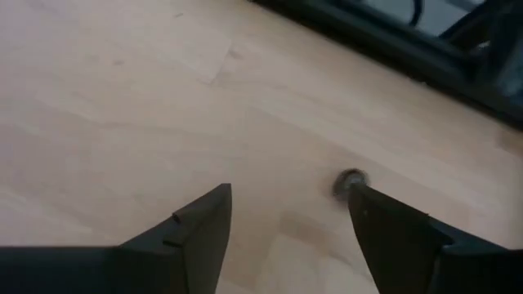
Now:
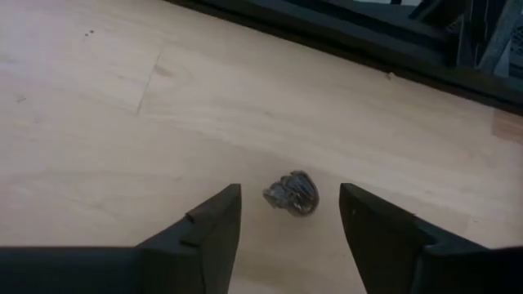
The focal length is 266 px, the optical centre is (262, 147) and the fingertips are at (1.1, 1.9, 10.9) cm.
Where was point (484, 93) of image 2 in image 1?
[494, 109]
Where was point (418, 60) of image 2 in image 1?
[446, 73]
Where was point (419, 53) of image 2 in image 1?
[447, 68]
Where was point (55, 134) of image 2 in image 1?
[142, 95]
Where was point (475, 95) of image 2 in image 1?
[486, 110]
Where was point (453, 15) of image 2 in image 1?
[475, 42]
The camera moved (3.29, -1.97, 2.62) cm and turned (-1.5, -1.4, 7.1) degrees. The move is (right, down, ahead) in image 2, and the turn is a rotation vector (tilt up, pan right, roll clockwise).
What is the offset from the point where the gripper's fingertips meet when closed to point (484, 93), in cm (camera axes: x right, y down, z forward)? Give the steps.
Same point in image 1: (494, 109)
Lens distortion: small
Without the rotation = (494, 109) rotated by (1.5, 1.4, -7.1) degrees = (500, 71)
Parallax in y = 71 − 93 = -22 px
Pixels from centre = 71 − 147 = -76 px
Depth = (focal length × move down − pixels from centre × move ahead) ÷ parallax = (266 × (-1.97) − (-76) × 2.62) ÷ (-22) = (-524.02 − (-199.12)) ÷ (-22) = -324.9 ÷ (-22) = 14.8 cm
Right of the camera ≈ 12.5 cm
Down from the camera ≈ -3.1 cm
Offset = (right, down, depth) − fingertips = (12.5, -3.1, 14.8) − (1.1, 1.9, 10.9) = (11.4, -5.0, 3.9) cm
Would closing now pinch that exact spot? no
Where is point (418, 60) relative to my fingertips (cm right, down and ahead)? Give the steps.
Same point in image 1: (446, 73)
Lens distortion: small
Without the rotation = (446, 73) rotated by (1.5, 1.4, -7.1) degrees = (446, 41)
Parallax in x = 446 − 418 = 28 px
Pixels from centre = 446 − 262 = 184 px
Depth = (focal length × move right − pixels from centre × move ahead) ÷ parallax = (266 × 3.29 − 184 × 2.62) ÷ 28 = (875.14 − 482.08) ÷ 28 = 393.06 ÷ 28 = 14.0 cm
Right of the camera ≈ 8.3 cm
Down from the camera ≈ -4.7 cm
Offset = (right, down, depth) − fingertips = (8.3, -4.7, 14.0) − (1.1, 1.9, 10.9) = (7.2, -6.6, 3.1) cm
Would closing now pinch that exact spot? no
